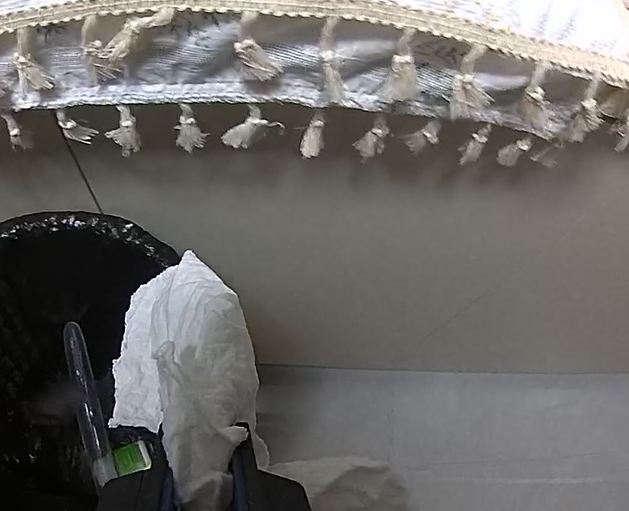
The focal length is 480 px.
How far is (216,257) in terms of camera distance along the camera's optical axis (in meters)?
0.41

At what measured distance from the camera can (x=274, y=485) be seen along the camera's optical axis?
0.09 m

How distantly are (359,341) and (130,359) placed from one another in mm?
551

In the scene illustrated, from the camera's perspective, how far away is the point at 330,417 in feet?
2.92

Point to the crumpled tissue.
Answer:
[189, 359]

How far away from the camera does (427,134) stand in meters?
0.23

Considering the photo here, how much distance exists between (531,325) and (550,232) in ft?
0.92

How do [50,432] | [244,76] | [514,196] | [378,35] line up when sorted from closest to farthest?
[378,35], [244,76], [514,196], [50,432]

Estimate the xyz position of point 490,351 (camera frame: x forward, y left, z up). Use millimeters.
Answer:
(736, -290, -144)

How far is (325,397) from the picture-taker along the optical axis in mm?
906

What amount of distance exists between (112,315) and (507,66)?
1.356ft

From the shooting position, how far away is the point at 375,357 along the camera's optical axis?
750mm

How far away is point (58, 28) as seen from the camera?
157mm

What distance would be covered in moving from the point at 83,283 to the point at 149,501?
0.36 m

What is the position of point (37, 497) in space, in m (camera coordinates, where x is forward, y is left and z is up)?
(0.356, 0.255, -0.226)

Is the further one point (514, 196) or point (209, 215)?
point (209, 215)

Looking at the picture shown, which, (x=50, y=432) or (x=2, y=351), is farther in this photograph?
(x=50, y=432)

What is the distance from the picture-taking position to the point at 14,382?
1.328ft
